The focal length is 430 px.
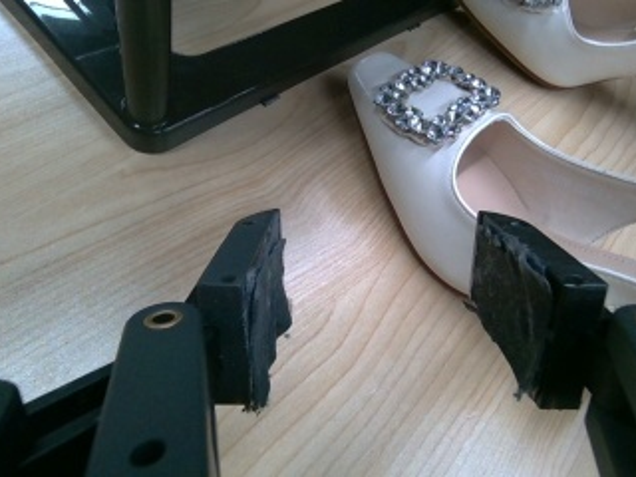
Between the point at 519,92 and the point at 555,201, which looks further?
the point at 519,92

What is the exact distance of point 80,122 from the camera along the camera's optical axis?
0.588 ft

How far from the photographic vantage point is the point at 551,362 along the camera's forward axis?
0.246 feet

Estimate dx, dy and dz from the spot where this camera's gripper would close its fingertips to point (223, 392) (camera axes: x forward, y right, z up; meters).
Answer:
(-0.032, -0.032, -0.026)

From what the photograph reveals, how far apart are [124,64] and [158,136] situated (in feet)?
0.099

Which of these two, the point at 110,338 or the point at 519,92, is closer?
the point at 110,338

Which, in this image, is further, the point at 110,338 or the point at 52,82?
the point at 52,82

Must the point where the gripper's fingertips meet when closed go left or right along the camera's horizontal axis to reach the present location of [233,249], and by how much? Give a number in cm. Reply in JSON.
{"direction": "left", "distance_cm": 3.1}

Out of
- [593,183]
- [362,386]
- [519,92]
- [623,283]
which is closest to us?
[623,283]

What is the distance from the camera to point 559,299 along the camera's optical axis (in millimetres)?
71

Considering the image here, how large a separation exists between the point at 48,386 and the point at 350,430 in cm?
10.2

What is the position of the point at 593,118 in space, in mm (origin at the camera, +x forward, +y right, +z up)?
(303, 200, 88)

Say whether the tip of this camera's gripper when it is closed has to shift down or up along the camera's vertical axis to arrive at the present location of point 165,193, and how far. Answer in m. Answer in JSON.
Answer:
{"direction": "up", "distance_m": 0.020}

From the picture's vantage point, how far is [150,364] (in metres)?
0.063

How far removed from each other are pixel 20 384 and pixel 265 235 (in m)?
0.101

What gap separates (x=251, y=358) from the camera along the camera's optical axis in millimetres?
78

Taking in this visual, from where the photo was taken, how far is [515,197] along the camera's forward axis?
22.2cm

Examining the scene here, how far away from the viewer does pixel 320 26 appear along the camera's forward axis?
0.764ft

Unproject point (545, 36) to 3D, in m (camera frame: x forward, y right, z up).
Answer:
(0.267, 0.145, 0.129)

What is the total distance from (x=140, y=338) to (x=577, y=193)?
0.199 m

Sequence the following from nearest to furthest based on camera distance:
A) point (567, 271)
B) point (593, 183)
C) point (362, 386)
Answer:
point (567, 271) < point (362, 386) < point (593, 183)

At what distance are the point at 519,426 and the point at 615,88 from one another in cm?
29.2

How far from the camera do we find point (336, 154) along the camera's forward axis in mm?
214

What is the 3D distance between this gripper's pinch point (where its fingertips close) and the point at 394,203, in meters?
0.089

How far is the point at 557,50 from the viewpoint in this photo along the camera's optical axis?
0.272 meters

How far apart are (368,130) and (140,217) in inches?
4.22

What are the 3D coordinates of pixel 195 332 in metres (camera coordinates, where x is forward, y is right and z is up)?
(0.069, -0.019, -0.015)
